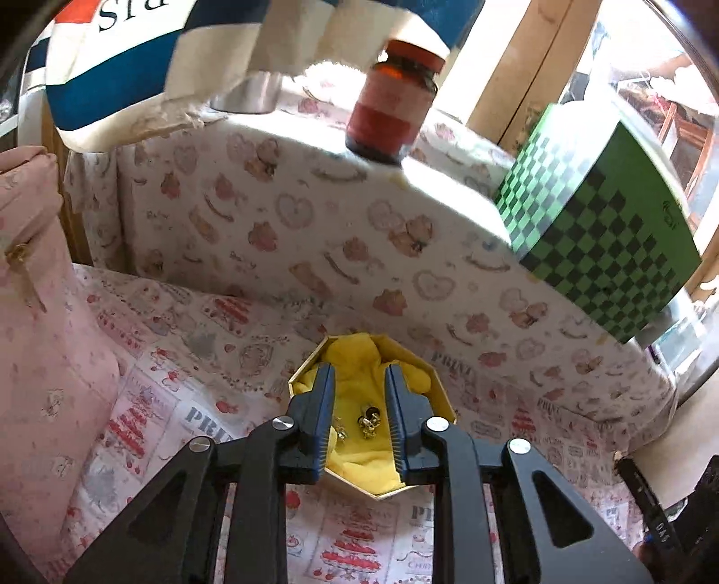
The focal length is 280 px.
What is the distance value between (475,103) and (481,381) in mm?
326

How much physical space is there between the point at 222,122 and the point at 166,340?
19.1 centimetres

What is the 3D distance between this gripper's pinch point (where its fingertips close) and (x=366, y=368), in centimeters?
9.0

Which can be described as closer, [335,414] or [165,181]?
[335,414]

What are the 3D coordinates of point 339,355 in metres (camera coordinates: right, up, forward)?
(-0.014, -0.041, 0.203)

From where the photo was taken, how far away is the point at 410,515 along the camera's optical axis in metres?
0.156

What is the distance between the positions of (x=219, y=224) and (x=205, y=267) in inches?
2.65

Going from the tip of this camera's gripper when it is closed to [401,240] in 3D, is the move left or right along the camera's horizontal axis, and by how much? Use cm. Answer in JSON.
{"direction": "right", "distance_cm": 3.5}

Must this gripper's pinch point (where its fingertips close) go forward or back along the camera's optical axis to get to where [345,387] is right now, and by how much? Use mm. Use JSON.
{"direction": "forward", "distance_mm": 75}

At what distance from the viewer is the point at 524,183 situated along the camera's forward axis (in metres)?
0.196

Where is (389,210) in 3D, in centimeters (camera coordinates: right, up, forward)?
(2.4, 6.6, 19.7)

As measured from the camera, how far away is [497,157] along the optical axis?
245 millimetres

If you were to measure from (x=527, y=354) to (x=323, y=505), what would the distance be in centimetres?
24.4

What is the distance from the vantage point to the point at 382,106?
0.536 feet

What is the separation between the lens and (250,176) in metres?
0.201

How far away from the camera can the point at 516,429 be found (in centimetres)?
24.7

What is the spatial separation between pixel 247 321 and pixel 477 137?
312 millimetres

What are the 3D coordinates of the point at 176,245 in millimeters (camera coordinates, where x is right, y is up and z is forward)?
(-214, 65, 271)

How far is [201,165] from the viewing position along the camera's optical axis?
0.665 feet

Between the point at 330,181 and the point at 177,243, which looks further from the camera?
the point at 177,243

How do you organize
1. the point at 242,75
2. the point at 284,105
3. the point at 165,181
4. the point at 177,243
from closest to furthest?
1. the point at 242,75
2. the point at 165,181
3. the point at 284,105
4. the point at 177,243

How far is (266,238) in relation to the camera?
23.9 cm

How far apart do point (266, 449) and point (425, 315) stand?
0.212 m

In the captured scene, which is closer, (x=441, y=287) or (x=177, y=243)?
(x=441, y=287)

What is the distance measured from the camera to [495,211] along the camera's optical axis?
23.2cm

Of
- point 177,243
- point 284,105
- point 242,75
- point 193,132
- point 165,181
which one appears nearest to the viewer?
point 242,75

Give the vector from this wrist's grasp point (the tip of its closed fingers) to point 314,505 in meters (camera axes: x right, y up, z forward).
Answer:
(-0.028, -0.099, 0.012)
